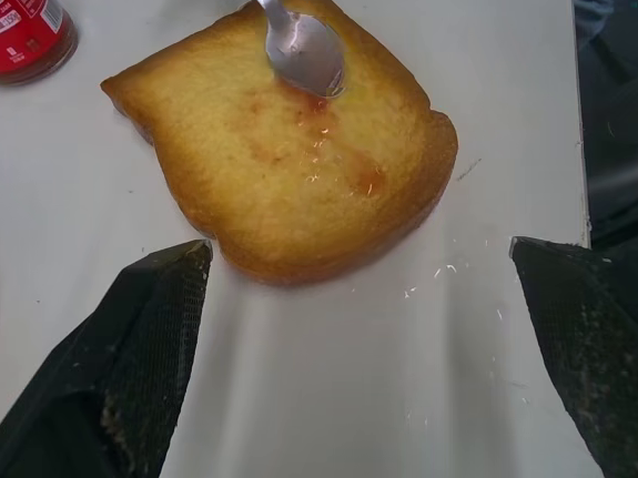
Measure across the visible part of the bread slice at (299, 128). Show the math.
True size ≈ 10.4 cm
Opposite edges: (181, 206), (400, 63)
Apparent size = √((400 − 181)² + (206 − 63)²) = 262 px
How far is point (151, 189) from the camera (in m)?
0.19
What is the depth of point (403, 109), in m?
0.17
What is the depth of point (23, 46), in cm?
21.6
